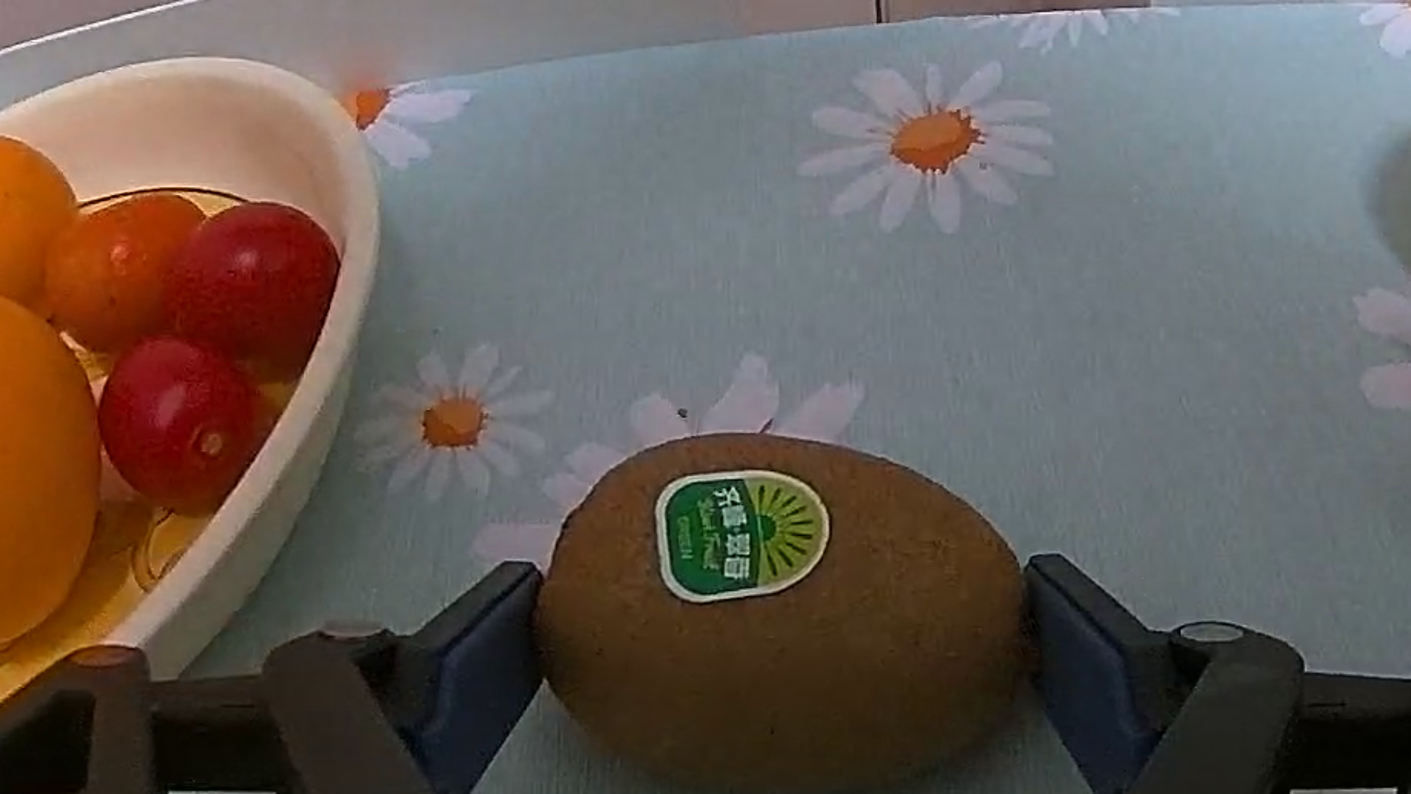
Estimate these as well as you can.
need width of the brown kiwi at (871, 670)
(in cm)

5.9 cm

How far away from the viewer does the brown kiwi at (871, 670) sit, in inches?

4.9 in

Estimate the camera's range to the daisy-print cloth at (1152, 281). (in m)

0.210 m

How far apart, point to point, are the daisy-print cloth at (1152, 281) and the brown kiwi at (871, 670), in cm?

11.4 cm

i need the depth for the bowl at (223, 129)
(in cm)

24.2 cm

